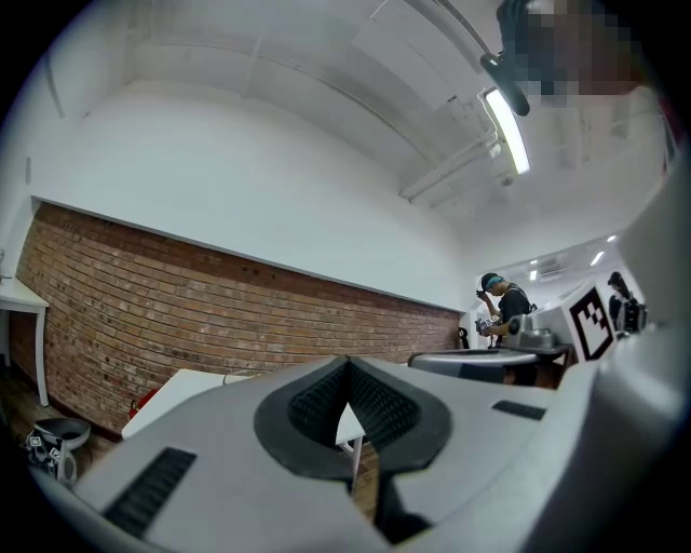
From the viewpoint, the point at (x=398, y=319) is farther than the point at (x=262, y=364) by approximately 0.76 m.
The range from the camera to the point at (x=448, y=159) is 1.44 m.
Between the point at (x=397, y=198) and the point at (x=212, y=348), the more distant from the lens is the point at (x=397, y=198).
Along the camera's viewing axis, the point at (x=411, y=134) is 1.56 m out.
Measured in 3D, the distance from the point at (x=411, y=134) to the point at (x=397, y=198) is 0.85 m.
